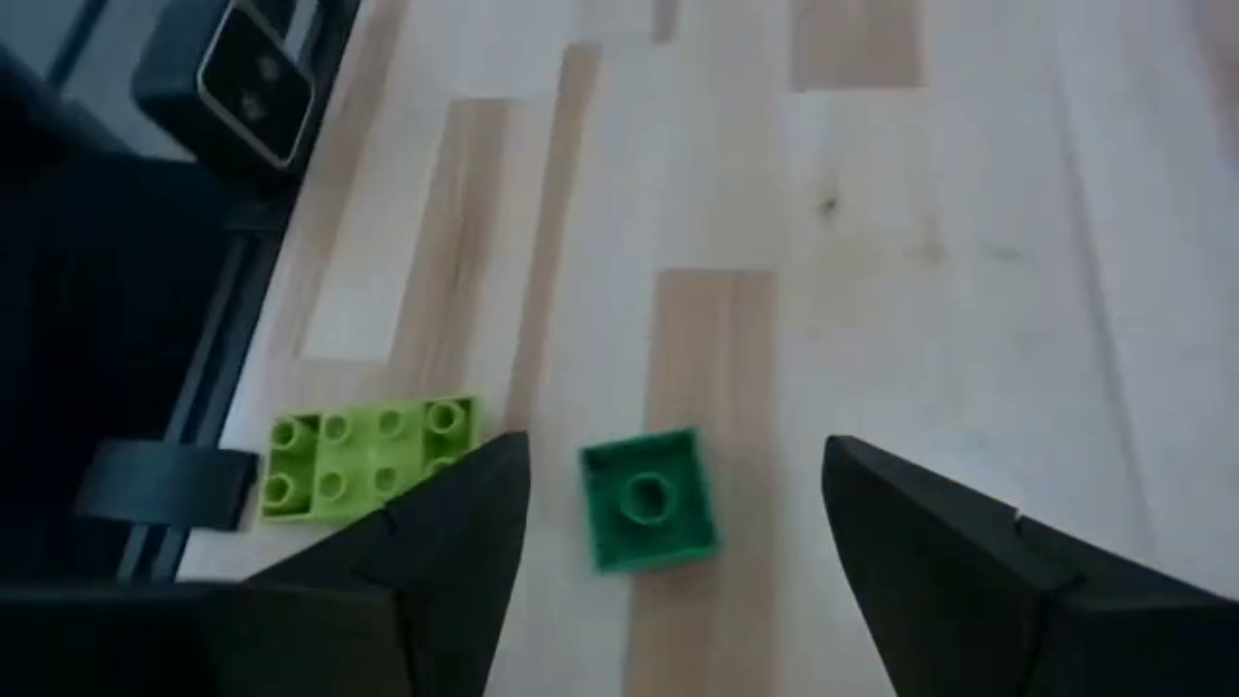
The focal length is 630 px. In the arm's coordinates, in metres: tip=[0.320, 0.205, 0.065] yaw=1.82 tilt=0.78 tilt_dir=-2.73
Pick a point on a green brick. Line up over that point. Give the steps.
Green brick: at (647, 490)
Spot straight below the gripper: (696, 515)
Gap right in the picture ≈ -0.013 m
Gap up in the picture ≈ 0.006 m
Picture right, in the arm's axes = (cos(yaw), sin(yaw)) = (cos(1.82), sin(1.82)) = (-0.247, 0.969)
Picture up, in the arm's axes = (-sin(yaw), cos(yaw)) = (-0.969, -0.247)
Move = gap right * picture right + gap up * picture up = -0.013 * (-0.247, 0.969) + 0.006 * (-0.969, -0.247) = (-0.003, -0.014) m
Target = tip + move = (0.320, 0.205) + (-0.003, -0.014) = (0.317, 0.191) m
Distance to move = sqrt((-0.003)^2 + (-0.014)^2) = 0.014 m
Lined up to begin with (within 0.02 m)? 0.014 < 0.02, so yes
